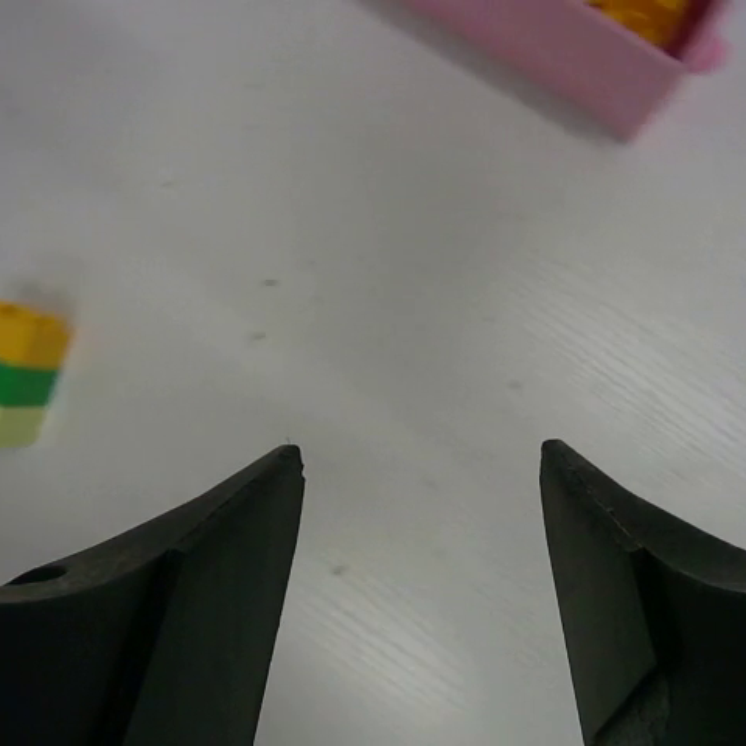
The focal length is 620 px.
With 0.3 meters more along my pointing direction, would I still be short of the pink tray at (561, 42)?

No

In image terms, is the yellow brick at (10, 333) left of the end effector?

Yes

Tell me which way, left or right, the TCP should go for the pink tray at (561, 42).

Right

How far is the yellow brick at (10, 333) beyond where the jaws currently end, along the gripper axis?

10.7 centimeters

